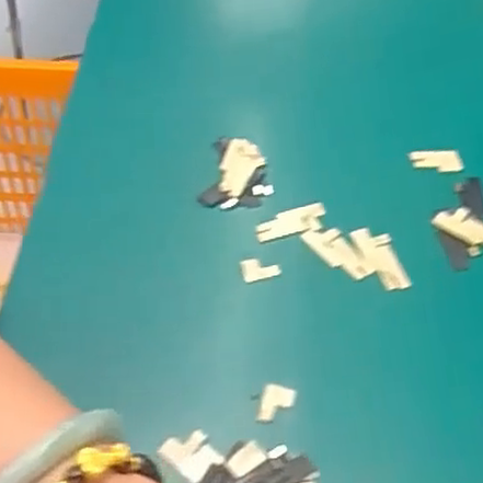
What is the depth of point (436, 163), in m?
0.442
